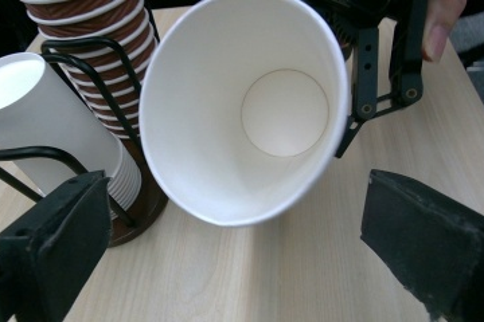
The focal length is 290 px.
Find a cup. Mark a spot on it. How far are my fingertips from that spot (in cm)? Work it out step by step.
Where the fingertips would meet: at (238, 180), depth ≈ 11.4 cm
Cup: at (244, 97), depth ≈ 17.3 cm
Forward = object depth − fingertip depth = 17.3 − 11.4 = 5.9 cm
Right of the fingertips ≈ 0.8 cm
Down from the fingertips ≈ -4.6 cm
Straight-line distance = √(forward² + right² + down²) = √(5.9² + 0.8² + (-4.6)²) = 7.5 cm
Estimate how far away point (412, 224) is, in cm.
7.2
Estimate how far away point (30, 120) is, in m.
0.167
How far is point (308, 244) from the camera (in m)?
0.230
